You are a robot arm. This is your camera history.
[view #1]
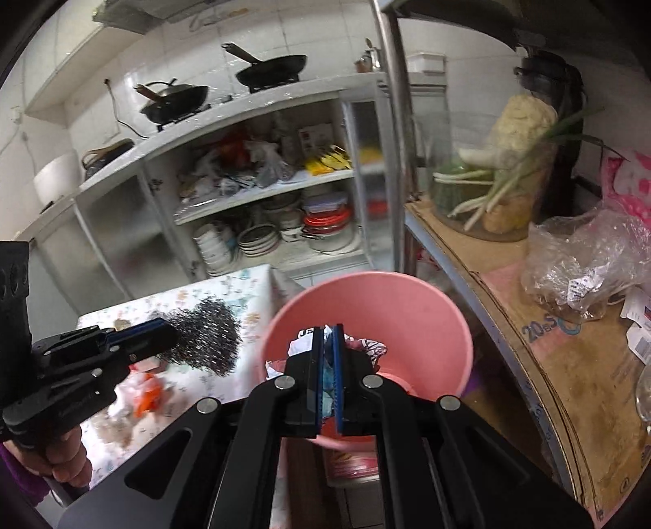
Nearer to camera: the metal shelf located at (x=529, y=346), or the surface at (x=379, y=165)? The metal shelf located at (x=529, y=346).
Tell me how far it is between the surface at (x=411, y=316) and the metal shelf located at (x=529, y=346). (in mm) 172 millimetres.
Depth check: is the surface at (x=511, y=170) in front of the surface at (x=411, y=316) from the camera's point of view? Yes.
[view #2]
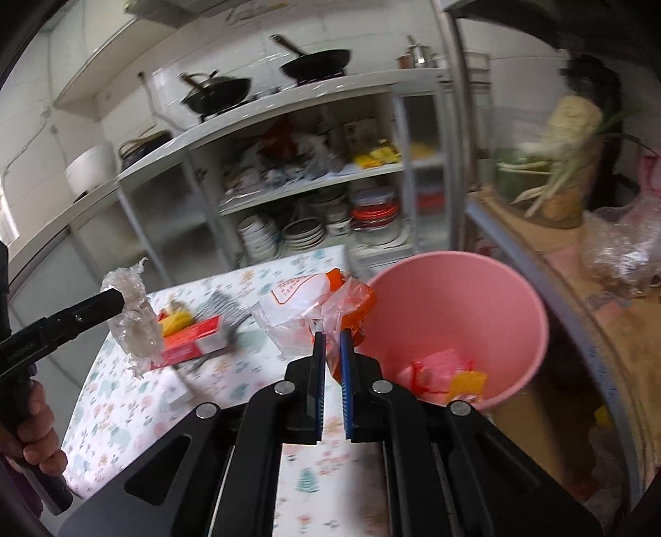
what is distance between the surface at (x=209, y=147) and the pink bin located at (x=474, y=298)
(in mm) 1127 millimetres.
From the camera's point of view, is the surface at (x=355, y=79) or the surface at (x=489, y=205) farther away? The surface at (x=355, y=79).
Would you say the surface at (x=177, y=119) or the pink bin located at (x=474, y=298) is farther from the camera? The surface at (x=177, y=119).
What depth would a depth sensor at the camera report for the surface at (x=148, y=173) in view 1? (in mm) 723 millimetres.
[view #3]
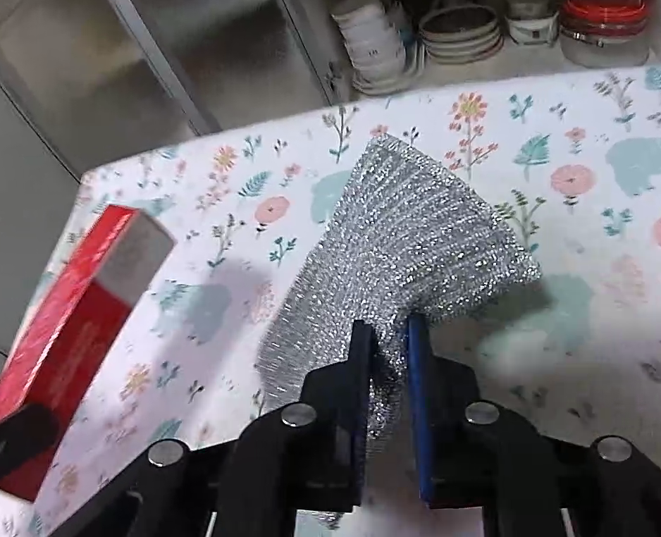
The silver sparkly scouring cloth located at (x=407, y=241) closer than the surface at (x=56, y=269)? Yes.
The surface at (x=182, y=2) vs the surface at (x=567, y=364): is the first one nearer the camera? No.
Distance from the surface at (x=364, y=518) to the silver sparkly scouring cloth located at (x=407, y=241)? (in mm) 109 millimetres.
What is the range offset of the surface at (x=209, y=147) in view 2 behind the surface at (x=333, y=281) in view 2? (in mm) 796 millimetres.
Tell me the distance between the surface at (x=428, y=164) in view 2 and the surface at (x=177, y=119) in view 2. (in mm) 1404 millimetres.
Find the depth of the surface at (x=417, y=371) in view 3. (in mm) 97 millimetres.
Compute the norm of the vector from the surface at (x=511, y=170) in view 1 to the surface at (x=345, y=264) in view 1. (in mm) 903 millimetres.
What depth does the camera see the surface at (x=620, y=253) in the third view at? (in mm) 161 millimetres.
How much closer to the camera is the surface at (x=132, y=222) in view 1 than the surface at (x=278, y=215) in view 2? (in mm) 687 millimetres.
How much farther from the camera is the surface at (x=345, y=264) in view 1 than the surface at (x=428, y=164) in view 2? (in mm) 476 millimetres.
